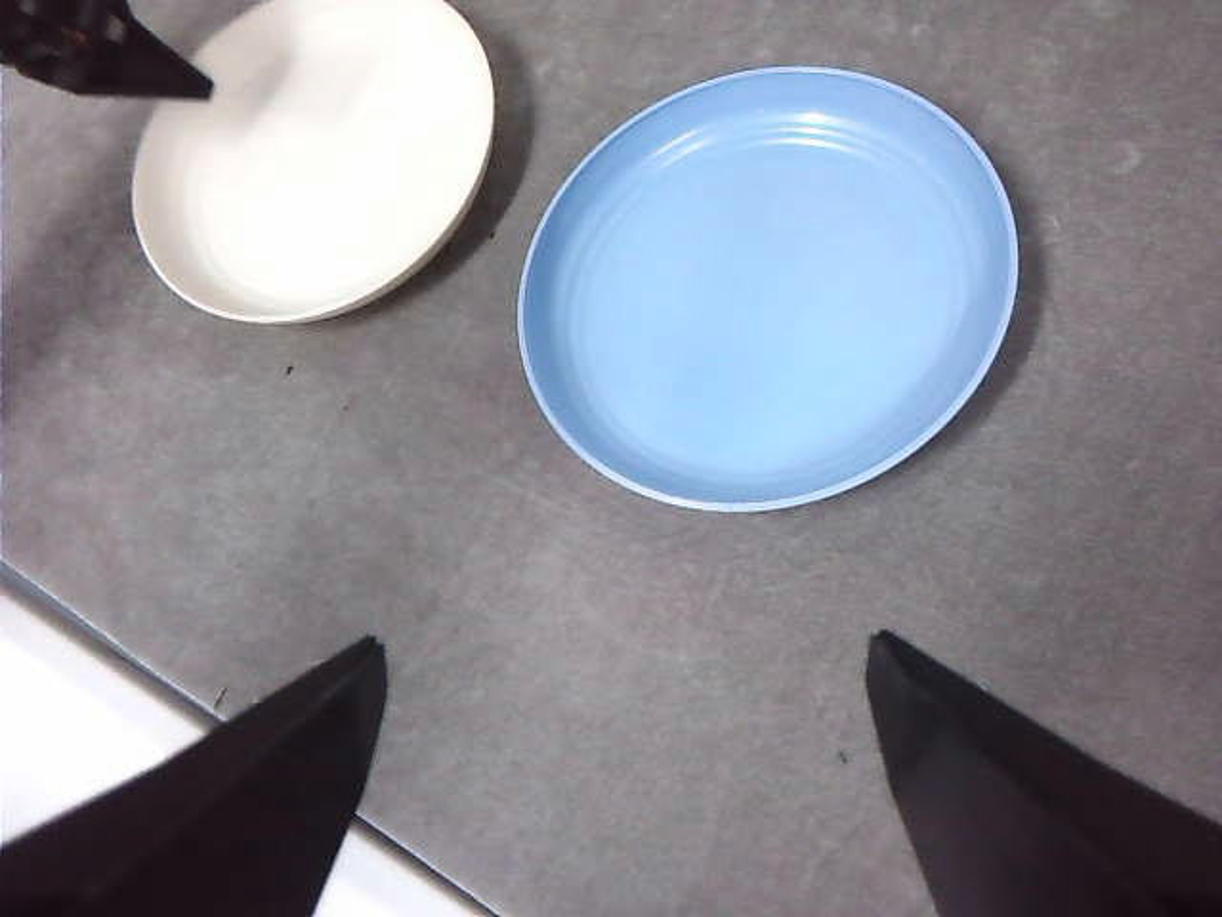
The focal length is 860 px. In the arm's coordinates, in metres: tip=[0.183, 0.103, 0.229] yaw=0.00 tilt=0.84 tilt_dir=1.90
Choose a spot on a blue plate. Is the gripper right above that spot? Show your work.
Blue plate: pixel (770, 281)
Where the gripper would land: (820, 765)
Offset right in the image ≈ -0.004 m
Offset up in the image ≈ 0.194 m
Image right, in the arm's axes = (cos(yaw), sin(yaw)) = (cos(0.00), sin(0.00)) = (1.000, 0.000)
Image up, in the arm's axes = (-sin(yaw), cos(yaw)) = (0.000, 1.000)
Move = offset right · image right + offset up · image up = -0.004 · (1.000, 0.000) + 0.194 · (0.000, 1.000) = (-0.004, 0.194) m
Goal = tip + move = (0.183, 0.103) + (-0.004, 0.194) = (0.179, 0.297) m
Distance to move = √((-0.004)² + 0.194²) = 0.194 m
Lined up (within 0.02 m)? 0.194 ≥ 0.02, so no
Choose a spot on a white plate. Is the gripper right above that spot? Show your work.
White plate: pixel (294, 195)
Where the gripper would land: (820, 765)
Offset right in the image ≈ -0.247 m
Offset up in the image ≈ 0.283 m
Image right, in the arm's axes = (cos(yaw), sin(yaw)) = (cos(0.00), sin(0.00)) = (1.000, 0.000)
Image up, in the arm's axes = (-sin(yaw), cos(yaw)) = (0.000, 1.000)
Move = offset right · image right + offset up · image up = -0.247 · (1.000, 0.000) + 0.283 · (0.000, 1.000) = (-0.247, 0.283) m
Goal = tip + move = (0.183, 0.103) + (-0.247, 0.283) = (-0.064, 0.386) m
Distance to move = √((-0.247)² + 0.283²) = 0.376 m
Lined up (within 0.02 m)? 0.376 ≥ 0.02, so no
